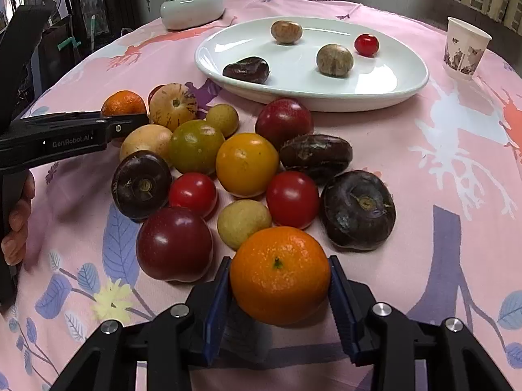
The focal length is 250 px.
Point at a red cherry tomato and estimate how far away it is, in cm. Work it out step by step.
Location: (293, 195)
Edges: (266, 193), (319, 204)
Size in the image = √((319 − 266)² + (204 − 193)²) = 54 px
Actual size ≈ 2.9 cm
Depth = focal length × actual size / size in the image = 250 × 2.9 / 54 = 13.4 cm
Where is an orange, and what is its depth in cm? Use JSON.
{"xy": [279, 274], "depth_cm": 9.2}
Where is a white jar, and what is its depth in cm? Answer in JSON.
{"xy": [195, 4], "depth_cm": 34.9}
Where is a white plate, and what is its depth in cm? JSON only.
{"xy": [381, 81], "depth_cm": 23.1}
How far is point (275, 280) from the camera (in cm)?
9.1
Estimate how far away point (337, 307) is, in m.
0.090
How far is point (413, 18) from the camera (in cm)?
69.1
